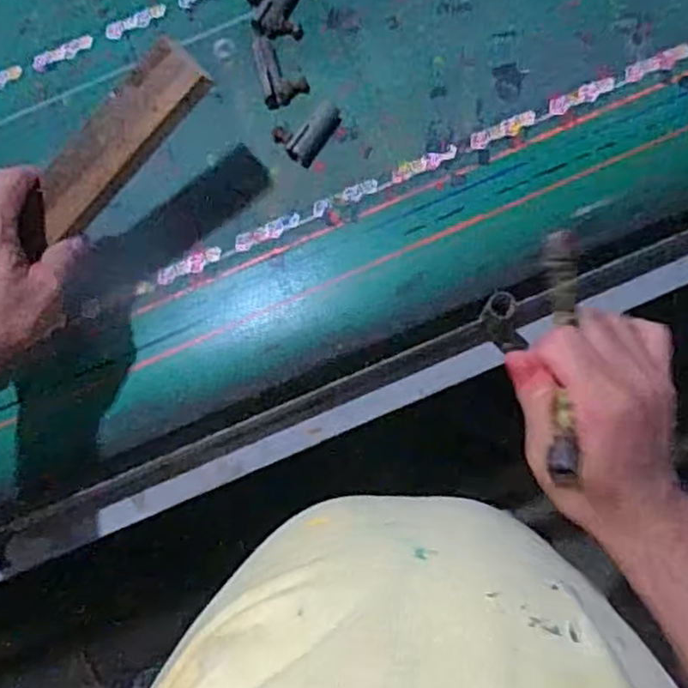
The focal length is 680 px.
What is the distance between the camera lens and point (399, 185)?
24.49 inches

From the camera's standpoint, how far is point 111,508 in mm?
596

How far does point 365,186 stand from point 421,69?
123 millimetres

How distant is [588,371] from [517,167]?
29.0cm

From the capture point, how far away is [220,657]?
30.5 cm

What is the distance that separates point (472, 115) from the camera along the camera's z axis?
62.7 cm

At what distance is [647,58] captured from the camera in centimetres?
62.8

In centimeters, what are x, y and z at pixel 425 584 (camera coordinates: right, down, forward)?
(3.9, 11.6, 32.3)

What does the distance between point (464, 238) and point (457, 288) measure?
0.047 m

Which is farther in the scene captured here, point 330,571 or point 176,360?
point 176,360

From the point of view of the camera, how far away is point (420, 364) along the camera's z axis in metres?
0.597

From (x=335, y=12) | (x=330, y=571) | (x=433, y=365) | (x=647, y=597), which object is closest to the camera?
(x=330, y=571)

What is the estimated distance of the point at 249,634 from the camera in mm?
312

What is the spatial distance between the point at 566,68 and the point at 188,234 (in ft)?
1.238

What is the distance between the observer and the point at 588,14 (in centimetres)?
64.2

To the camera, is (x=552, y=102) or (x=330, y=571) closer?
(x=330, y=571)

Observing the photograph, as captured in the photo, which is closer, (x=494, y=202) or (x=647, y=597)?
(x=647, y=597)

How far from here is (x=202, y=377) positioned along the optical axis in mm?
611

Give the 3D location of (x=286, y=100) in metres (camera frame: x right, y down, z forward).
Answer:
(-0.053, -0.224, 0.639)

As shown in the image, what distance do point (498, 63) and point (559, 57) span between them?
55 mm

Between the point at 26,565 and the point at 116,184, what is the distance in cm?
32.9

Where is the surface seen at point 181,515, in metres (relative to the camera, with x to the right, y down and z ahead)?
(-0.145, 0.153, 0.599)

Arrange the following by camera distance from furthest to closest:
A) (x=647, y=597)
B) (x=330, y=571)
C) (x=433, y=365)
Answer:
1. (x=433, y=365)
2. (x=647, y=597)
3. (x=330, y=571)
